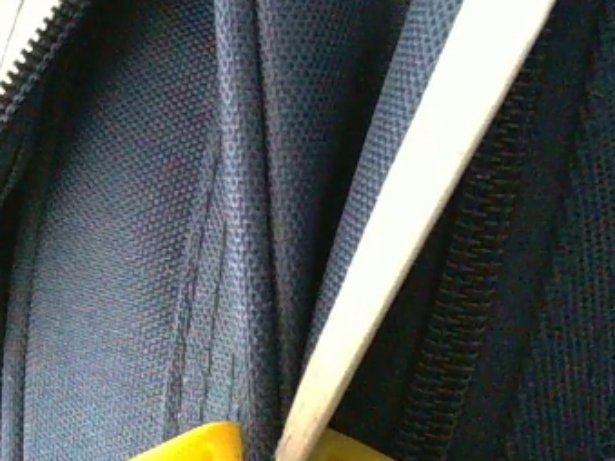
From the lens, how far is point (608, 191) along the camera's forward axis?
0.302 feet

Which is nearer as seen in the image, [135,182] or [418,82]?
[418,82]

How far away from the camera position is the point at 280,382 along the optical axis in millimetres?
82

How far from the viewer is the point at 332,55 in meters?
0.088

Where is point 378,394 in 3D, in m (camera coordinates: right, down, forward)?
(0.009, 0.022, 0.096)

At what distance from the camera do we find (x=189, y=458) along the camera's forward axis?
8.1 centimetres

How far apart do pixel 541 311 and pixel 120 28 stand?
82 millimetres

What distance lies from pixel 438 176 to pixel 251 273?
26 mm

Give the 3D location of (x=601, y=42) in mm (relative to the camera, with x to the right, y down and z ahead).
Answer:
(37, -24, 92)

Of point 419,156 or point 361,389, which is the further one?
point 361,389

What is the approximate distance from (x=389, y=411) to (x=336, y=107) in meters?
0.040

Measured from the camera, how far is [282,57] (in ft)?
0.276

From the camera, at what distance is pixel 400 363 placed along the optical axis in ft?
0.312

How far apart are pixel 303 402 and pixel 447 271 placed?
0.028 metres

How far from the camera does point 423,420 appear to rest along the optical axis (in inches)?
3.70

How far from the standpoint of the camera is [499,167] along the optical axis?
9.1cm

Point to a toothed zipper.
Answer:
(31,80)

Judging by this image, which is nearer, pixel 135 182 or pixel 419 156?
pixel 419 156
